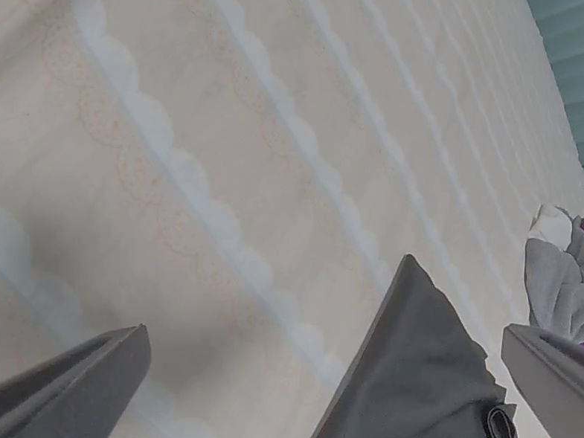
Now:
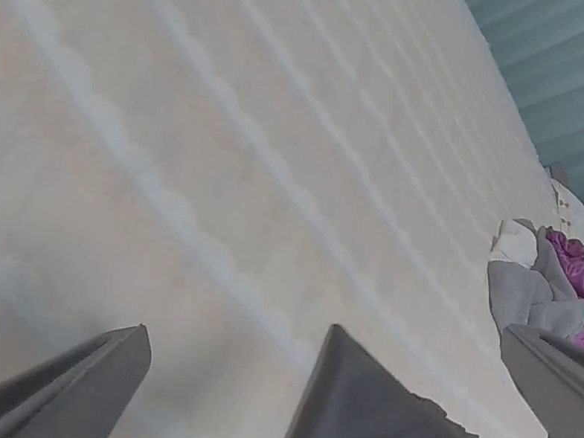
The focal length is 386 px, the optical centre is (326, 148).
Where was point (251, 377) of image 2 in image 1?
[347, 285]
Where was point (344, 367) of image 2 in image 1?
[415, 289]
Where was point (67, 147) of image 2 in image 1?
[228, 69]
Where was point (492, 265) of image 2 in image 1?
[530, 242]
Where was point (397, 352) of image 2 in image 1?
[451, 294]
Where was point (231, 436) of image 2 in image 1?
[329, 333]
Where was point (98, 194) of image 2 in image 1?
[249, 111]
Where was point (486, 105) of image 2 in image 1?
[536, 95]
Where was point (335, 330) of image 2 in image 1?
[409, 260]
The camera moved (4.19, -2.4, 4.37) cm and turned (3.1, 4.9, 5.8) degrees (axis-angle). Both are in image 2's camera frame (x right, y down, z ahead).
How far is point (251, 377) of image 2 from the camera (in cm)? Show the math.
Same point in image 1: (347, 285)
Lens distortion: too large to triangulate
Depth by eye ≈ 18.2 cm
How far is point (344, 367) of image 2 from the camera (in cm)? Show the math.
Same point in image 1: (415, 289)
Lens distortion: too large to triangulate
Depth by eye ≈ 21.9 cm
